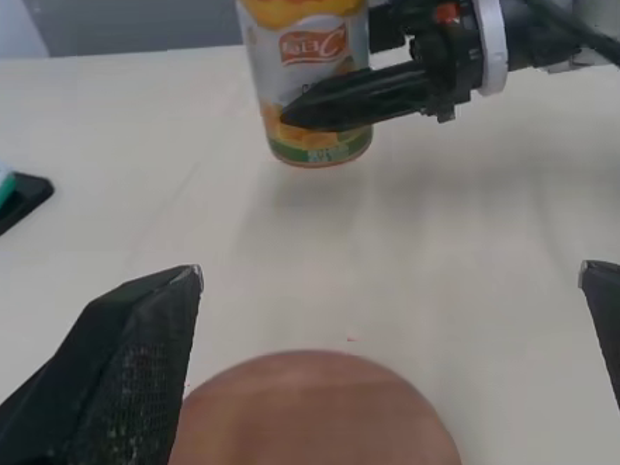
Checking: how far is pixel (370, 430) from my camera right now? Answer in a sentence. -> From the viewpoint of this photo, pixel (370, 430) is 0.236 m away.
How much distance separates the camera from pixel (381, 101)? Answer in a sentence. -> The z-distance from the camera to pixel (381, 101) is 0.276 m.
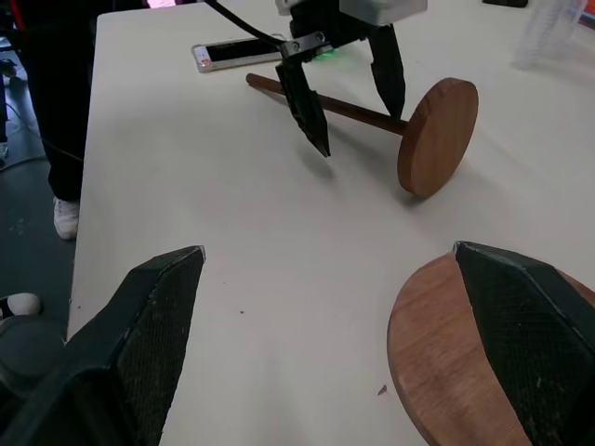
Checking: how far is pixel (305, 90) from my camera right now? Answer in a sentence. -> From the viewpoint of this photo, pixel (305, 90) is 0.279 m away.
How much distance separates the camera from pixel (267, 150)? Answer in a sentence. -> The z-distance from the camera to pixel (267, 150) is 0.350 m.
